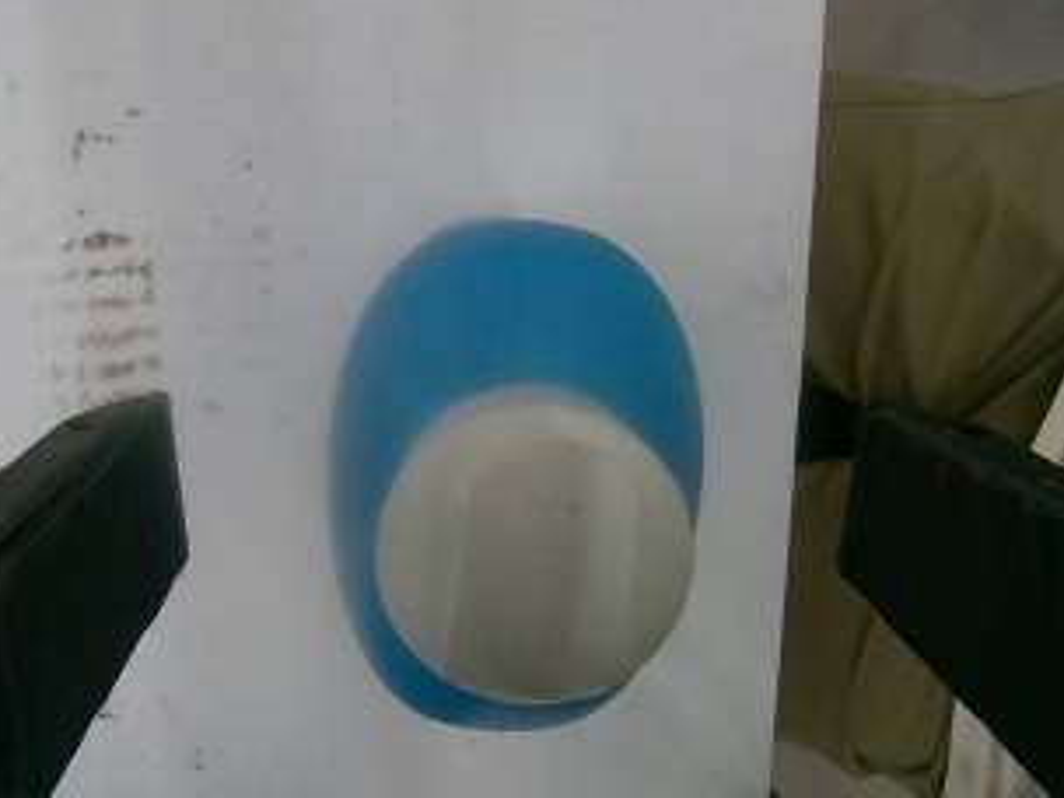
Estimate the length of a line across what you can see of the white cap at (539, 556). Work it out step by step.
True span ≈ 3.1 cm
Edge pixels: (414, 445), (649, 654)
Span in pixels = √((649 - 414)² + (654 - 445)²) = 314 px
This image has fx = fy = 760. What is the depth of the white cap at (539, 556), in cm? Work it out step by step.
Distance = focal length · true span / span in pixels = 760 · 3.1 / 314 = 7.5 cm
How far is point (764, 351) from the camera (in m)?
0.258
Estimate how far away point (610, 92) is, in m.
0.248
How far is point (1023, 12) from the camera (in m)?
0.882
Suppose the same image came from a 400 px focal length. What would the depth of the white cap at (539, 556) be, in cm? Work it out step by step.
Distance = focal length · true span / span in pixels = 400 · 3.1 / 314 = 3.9 cm
